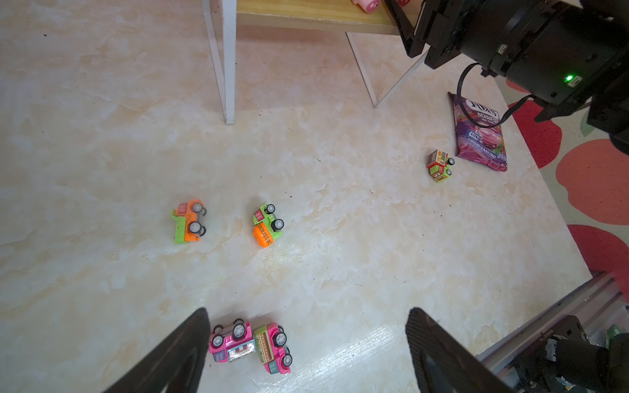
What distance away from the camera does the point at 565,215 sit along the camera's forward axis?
0.57 metres

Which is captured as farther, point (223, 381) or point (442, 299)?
point (442, 299)

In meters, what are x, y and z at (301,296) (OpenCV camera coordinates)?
(-0.011, 0.133, 0.299)

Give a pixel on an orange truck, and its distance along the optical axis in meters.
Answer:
[188,221], 0.259 meters

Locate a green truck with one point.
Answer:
(267,224)

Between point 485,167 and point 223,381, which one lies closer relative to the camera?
point 223,381

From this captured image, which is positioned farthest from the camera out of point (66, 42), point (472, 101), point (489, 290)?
point (472, 101)

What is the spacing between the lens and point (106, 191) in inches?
10.42

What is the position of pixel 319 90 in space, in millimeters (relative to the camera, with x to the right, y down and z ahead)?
(19, -176, 410)

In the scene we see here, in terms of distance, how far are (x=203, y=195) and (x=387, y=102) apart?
38.8 cm

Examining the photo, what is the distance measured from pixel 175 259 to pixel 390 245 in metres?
0.31

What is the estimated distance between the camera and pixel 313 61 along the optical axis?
0.43 meters

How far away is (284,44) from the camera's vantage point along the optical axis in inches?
16.40

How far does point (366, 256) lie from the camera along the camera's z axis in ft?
1.13

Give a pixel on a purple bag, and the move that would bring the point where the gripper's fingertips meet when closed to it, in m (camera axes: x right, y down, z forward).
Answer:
(480, 136), offset (0.367, -0.162, 0.378)

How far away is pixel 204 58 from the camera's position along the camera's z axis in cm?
35.7

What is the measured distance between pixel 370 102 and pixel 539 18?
27.7cm

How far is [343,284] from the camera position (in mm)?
320

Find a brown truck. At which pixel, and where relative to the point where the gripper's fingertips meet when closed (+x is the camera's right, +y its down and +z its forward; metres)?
[440, 166], offset (0.247, -0.096, 0.323)

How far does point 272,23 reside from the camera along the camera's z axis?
215mm

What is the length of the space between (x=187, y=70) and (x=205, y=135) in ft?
0.35
